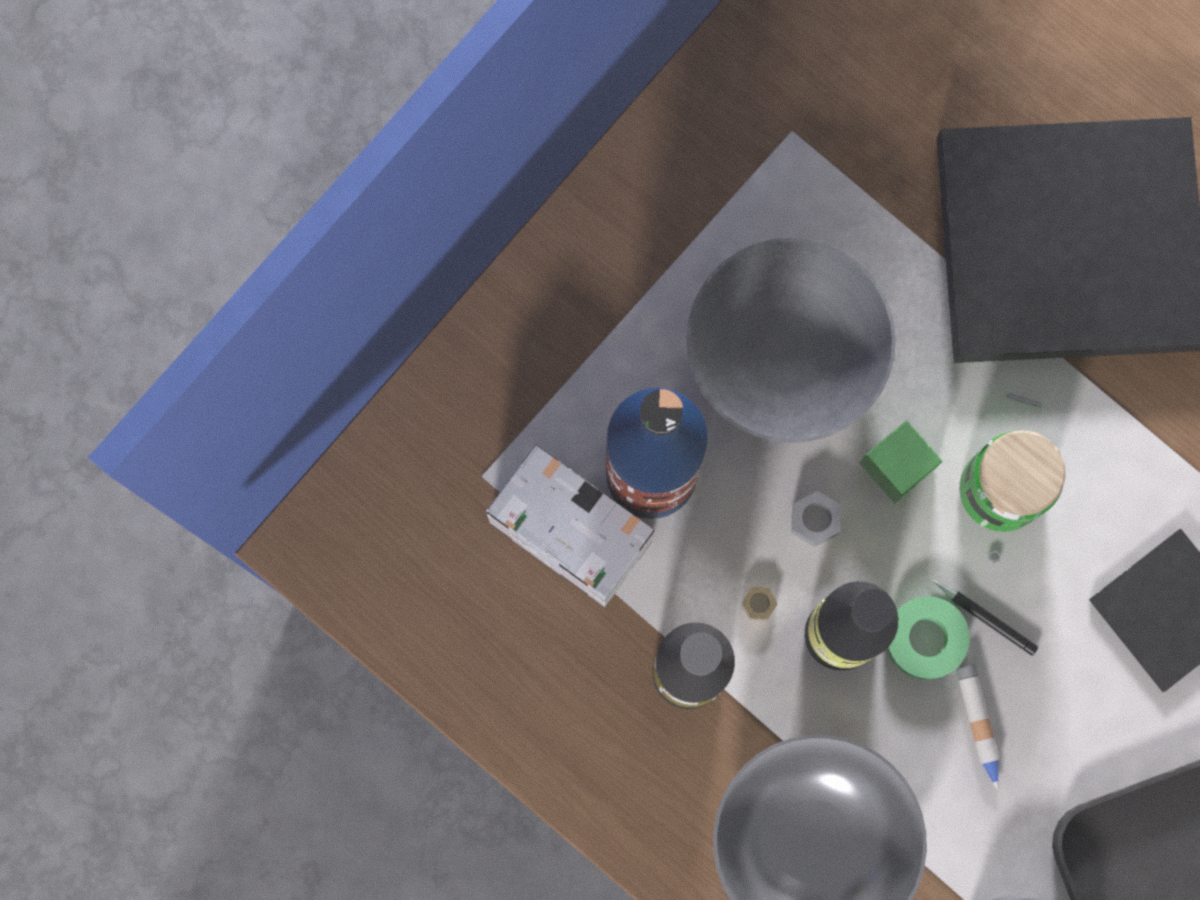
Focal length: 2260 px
What is the distance between the camera and the point at (567,560) (m)? Number only. 1.79
how far away is the nut at (824,504) from the bottle at (655,452)
Report lengths in m. Number only. 0.25
What distance separates the point at (1119,208) from the camera (m)? Number only. 1.89
Compute the depth of the point at (977,135) in camera coordinates. Report lengths in m. Number only. 1.90
What's the camera depth reading for the nut at (824,504) (m)? Number only. 1.86
